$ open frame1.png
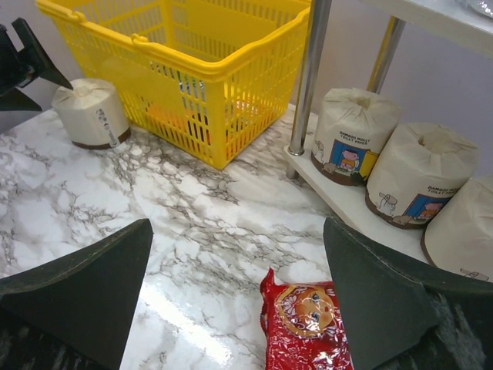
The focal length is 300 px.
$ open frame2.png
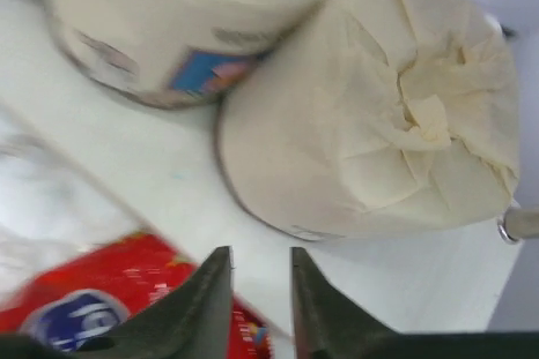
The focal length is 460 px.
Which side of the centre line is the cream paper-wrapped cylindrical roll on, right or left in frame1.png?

right

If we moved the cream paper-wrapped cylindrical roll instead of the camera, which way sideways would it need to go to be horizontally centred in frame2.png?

right

